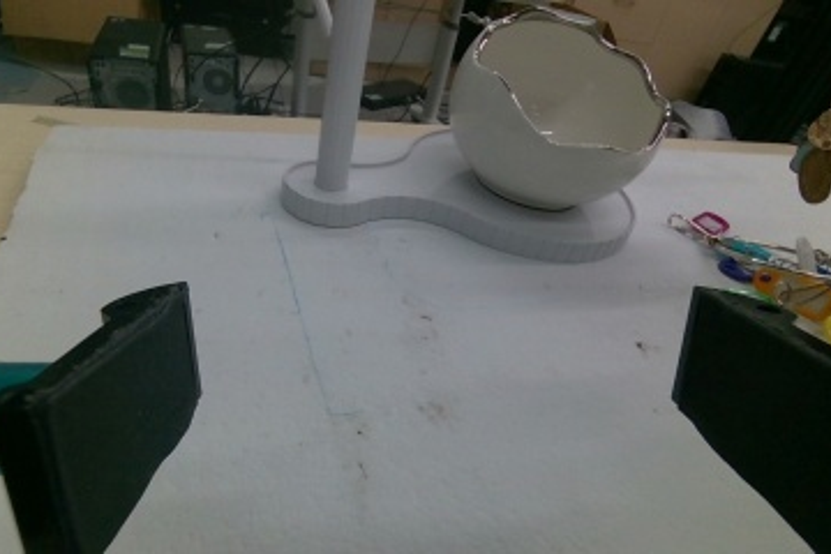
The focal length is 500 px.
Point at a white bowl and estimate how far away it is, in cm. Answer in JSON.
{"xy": [559, 111], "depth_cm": 36.8}
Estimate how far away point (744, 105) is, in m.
2.754
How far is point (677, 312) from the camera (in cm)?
29.0
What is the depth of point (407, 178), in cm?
33.0
